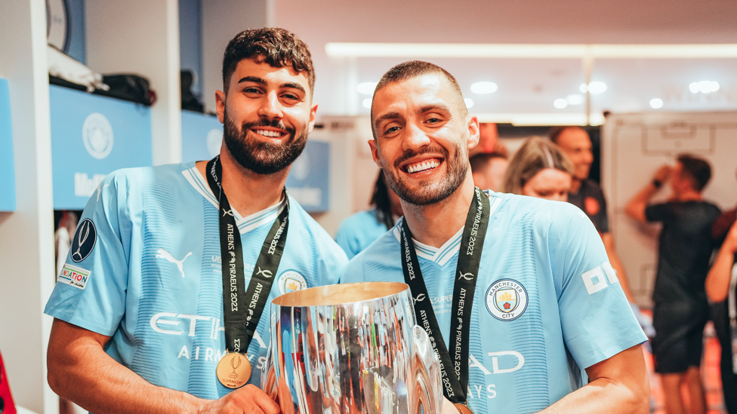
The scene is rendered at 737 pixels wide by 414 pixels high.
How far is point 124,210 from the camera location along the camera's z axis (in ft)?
4.70

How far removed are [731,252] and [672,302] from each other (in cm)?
52

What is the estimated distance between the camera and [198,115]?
9.77 ft

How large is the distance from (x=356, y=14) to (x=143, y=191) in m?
3.09

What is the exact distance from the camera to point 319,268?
1.65 m

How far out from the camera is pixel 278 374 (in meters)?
0.88

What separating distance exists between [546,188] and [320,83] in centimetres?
304

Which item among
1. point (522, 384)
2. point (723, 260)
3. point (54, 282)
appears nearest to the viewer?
point (522, 384)

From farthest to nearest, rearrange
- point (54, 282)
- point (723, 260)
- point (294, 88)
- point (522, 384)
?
1. point (723, 260)
2. point (54, 282)
3. point (294, 88)
4. point (522, 384)

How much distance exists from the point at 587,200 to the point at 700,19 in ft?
6.25

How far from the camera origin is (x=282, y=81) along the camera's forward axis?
1589mm

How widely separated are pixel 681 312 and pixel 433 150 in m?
3.15

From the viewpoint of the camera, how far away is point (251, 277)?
4.94 ft

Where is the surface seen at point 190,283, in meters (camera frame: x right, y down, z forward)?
(-0.49, 0.21, 1.43)

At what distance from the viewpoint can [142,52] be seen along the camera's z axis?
101 inches

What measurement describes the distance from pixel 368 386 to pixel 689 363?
3.68 m

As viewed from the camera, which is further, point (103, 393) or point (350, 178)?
point (350, 178)

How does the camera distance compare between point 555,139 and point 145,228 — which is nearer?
point 145,228

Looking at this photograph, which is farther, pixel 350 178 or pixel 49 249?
pixel 350 178

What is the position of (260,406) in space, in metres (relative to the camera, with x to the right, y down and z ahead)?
(-0.20, 0.37, 0.97)

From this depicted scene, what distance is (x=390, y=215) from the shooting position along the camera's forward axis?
3094 millimetres

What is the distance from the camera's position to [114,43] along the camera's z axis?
2.57 meters

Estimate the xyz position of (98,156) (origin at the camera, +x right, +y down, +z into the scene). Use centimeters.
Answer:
(-117, -22, 225)
